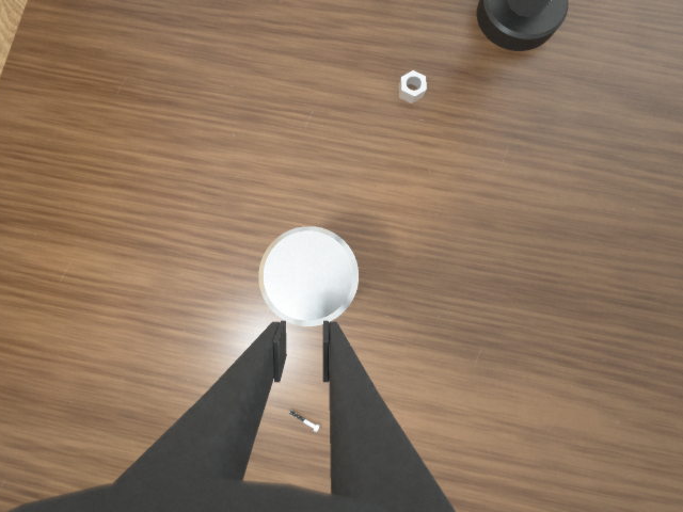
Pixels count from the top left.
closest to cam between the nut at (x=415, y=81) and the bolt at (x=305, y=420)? bolt
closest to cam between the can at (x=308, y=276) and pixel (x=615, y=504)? can at (x=308, y=276)
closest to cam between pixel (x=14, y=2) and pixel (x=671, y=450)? pixel (x=671, y=450)
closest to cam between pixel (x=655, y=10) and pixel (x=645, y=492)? pixel (x=645, y=492)
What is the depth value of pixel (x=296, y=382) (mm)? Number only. 319
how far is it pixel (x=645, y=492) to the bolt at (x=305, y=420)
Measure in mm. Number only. 319
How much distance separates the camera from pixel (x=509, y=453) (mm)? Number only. 320
